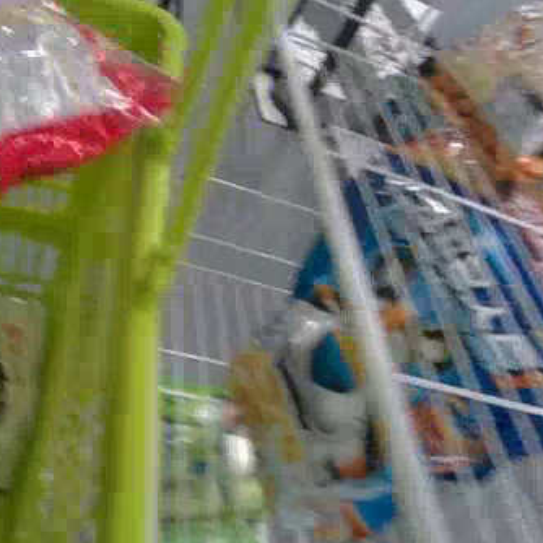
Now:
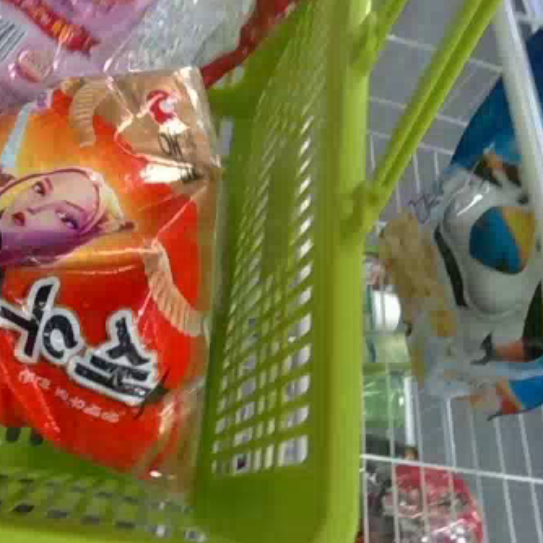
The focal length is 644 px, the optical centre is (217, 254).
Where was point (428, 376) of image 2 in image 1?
[279, 507]
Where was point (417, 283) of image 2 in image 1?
[264, 411]
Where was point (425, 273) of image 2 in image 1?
[270, 401]
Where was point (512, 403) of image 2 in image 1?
[360, 529]
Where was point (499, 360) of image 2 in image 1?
[343, 479]
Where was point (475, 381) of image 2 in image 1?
[323, 507]
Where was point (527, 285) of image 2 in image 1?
[359, 402]
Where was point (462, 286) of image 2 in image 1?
[304, 410]
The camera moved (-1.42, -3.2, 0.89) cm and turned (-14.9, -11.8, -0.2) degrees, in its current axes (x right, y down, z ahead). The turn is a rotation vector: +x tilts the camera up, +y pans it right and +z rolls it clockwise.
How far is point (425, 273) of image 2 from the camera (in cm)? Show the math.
Same point in image 1: (270, 401)
Lens distortion: small
Without the rotation = (270, 401) rotated by (14.9, 11.8, 0.2) degrees = (405, 233)
Disparity in y = 233 - 273 = -40 px
Pixels from centre = 233 - 254 = -21 px
Depth = (focal length × move down - pixels from centre × move ahead) / disparity = (644 × (-3.2) - (-21) × 0.89) / (-40) = (-2060.8 - (-18.69)) / (-40) = -2042.11 / (-40) = 51.1 cm
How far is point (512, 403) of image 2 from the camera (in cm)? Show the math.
Same point in image 1: (360, 529)
Lens distortion: small
Without the rotation = (360, 529) rotated by (14.9, 11.8, 0.2) degrees = (491, 359)
Disparity in y = 359 - 403 = -44 px
Pixels from centre = 359 - 254 = 105 px
Depth = (focal length × move down - pixels from centre × move ahead) / disparity = (644 × (-3.2) - 105 × 0.89) / (-44) = (-2060.8 - 93.45) / (-44) = -2154.25 / (-44) = 49.0 cm
